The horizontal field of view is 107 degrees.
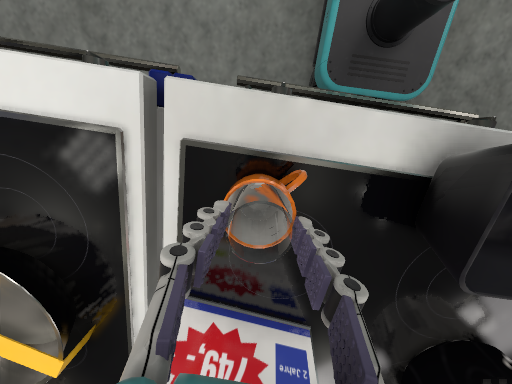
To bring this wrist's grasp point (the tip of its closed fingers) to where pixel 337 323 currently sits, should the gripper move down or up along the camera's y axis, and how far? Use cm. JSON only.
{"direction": "down", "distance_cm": 2.5}

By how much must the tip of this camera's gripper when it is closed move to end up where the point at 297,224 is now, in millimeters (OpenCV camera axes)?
(29, -4, 4)

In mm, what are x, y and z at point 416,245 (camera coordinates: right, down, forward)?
(217, 72, 259)

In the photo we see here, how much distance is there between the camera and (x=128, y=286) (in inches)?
11.47

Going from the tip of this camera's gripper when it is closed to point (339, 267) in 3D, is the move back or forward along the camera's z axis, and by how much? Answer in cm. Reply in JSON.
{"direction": "back", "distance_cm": 3.8}

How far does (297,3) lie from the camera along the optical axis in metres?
0.925

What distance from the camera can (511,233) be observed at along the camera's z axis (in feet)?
0.808

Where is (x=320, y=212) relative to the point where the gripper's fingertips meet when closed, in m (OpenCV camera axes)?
(0.080, -0.003, 0.102)

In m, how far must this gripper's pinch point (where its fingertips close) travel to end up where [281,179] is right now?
0.088

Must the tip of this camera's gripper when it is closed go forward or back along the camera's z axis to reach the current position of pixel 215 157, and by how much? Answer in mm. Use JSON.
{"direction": "forward", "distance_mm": 85}

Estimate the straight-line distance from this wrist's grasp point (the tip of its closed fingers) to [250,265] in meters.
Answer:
0.149

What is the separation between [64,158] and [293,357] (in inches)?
15.51

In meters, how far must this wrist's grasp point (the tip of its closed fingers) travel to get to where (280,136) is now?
0.128

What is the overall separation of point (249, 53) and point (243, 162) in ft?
3.342

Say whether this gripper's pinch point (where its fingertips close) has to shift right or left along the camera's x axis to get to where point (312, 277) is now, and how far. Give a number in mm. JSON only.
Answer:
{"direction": "right", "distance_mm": 27}

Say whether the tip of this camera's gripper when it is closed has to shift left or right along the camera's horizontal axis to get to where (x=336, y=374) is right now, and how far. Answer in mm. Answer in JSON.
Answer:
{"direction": "right", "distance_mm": 25}

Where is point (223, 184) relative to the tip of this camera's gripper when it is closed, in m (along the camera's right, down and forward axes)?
(-0.045, -0.039, 0.094)

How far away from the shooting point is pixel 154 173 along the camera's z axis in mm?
271

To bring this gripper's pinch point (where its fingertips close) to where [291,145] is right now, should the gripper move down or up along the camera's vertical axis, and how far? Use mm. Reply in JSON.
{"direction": "up", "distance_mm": 86}

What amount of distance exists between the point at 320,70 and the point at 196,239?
0.936 meters
